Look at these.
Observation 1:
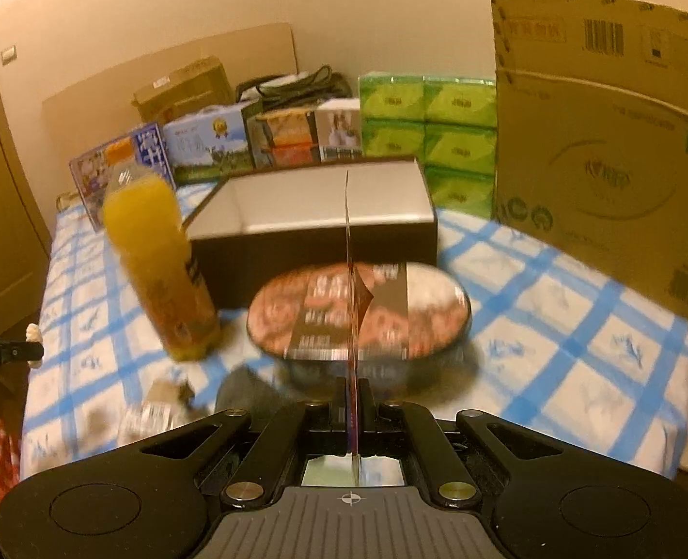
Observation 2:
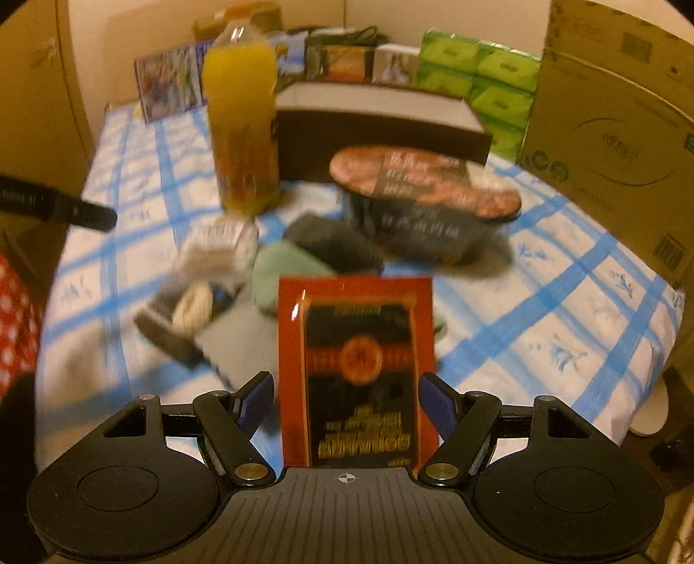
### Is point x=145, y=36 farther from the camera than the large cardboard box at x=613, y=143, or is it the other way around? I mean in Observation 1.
Point x=145, y=36

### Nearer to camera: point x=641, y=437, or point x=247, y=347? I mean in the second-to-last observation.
Point x=641, y=437

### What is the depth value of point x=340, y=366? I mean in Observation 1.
Approximately 29.9cm

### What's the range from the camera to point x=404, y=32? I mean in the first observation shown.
Approximately 114.1cm

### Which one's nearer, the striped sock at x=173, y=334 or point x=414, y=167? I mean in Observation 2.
The striped sock at x=173, y=334

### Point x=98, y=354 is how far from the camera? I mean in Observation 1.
Approximately 44.8cm

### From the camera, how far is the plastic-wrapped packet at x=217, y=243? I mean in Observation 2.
Approximately 26.6cm

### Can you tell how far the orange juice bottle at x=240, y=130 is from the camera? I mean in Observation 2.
Approximately 32.1cm

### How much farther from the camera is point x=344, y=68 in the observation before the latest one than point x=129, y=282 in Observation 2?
118.4cm

